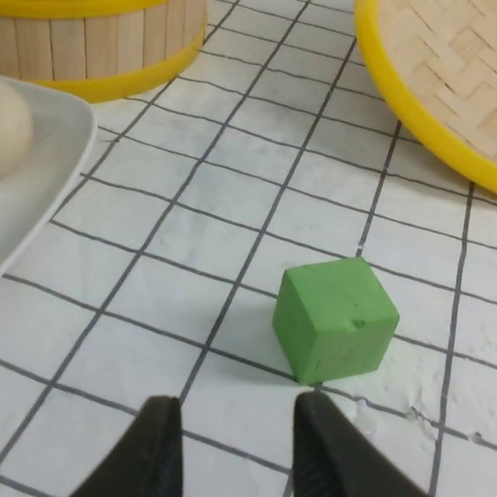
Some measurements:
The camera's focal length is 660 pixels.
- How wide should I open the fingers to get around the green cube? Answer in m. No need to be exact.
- 0.05 metres
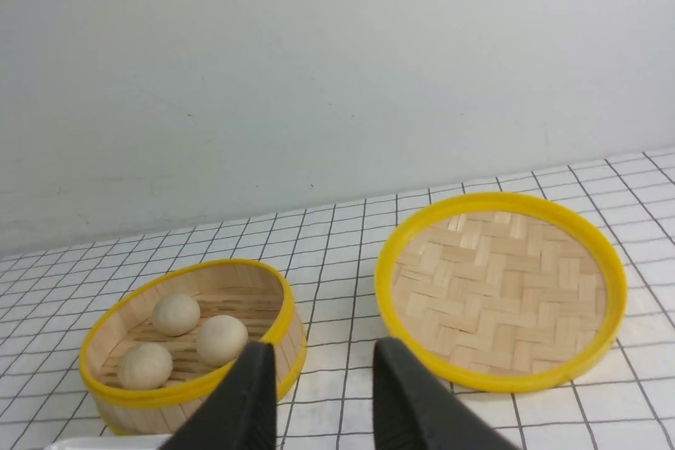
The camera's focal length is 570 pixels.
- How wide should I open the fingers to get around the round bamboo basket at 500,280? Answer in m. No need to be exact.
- 0.21 metres
